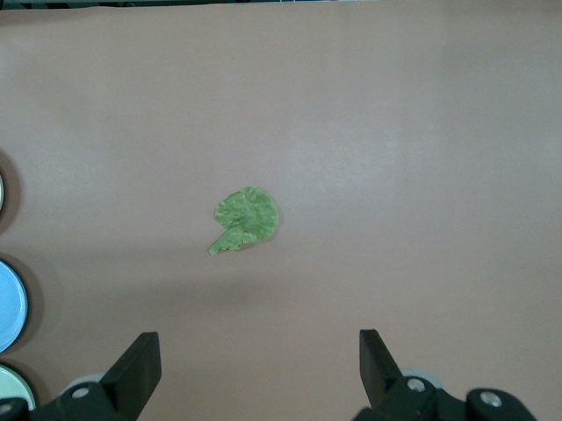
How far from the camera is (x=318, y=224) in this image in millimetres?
625

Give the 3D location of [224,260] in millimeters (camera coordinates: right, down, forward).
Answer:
(-108, 89, 628)

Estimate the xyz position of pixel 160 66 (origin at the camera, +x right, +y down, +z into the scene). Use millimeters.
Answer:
(-224, -267, 617)

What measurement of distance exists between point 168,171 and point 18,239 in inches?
12.15

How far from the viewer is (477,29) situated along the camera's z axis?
2.007 feet

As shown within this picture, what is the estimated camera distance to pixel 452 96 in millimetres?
616

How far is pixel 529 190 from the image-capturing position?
2.038 ft

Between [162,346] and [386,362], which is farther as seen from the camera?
[162,346]

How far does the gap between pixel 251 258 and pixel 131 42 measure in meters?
0.453

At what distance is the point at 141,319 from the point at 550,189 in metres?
0.796

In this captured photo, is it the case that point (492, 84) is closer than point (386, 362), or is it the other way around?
point (386, 362)

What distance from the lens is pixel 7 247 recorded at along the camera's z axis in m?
0.629

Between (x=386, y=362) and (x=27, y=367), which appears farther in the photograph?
(x=27, y=367)

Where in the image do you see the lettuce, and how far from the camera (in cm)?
(247, 218), 62.0 cm

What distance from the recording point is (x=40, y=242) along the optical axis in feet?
2.061

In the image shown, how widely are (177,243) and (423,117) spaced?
19.94 inches

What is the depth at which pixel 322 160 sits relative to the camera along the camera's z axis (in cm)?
62.1

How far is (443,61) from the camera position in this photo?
614mm
